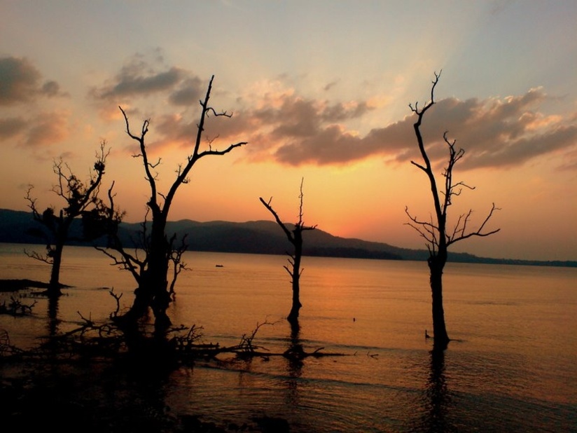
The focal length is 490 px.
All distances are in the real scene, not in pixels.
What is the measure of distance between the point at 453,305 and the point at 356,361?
1670 inches

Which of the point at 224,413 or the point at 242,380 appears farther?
the point at 242,380

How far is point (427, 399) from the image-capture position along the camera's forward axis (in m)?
17.2

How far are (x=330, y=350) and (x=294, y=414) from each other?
12.2 meters

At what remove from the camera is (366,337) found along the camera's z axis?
32156mm

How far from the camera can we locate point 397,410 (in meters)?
15.6

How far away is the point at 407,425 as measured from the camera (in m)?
14.1

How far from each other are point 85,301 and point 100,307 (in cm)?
466

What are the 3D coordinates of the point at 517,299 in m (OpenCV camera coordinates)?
(37.51, 13.57, 79.94)

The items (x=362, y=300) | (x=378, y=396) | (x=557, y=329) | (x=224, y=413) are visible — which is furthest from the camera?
(x=362, y=300)

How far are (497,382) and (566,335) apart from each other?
22.6m

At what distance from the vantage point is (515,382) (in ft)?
68.7

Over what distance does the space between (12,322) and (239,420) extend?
21201 mm

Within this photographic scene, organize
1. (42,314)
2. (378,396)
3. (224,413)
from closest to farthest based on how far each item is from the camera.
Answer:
1. (224,413)
2. (378,396)
3. (42,314)

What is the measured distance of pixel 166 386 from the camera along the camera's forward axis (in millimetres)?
16328

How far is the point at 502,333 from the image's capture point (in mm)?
38188

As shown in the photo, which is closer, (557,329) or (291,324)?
(291,324)

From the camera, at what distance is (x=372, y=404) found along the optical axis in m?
16.1

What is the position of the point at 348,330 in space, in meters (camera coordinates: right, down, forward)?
(4.31, 8.19, 35.19)

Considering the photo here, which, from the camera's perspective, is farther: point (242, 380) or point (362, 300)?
point (362, 300)

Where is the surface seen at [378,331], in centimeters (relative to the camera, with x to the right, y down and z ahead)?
(647, 829, 3516)

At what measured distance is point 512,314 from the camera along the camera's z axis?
54.5 metres

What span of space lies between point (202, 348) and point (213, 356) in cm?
140
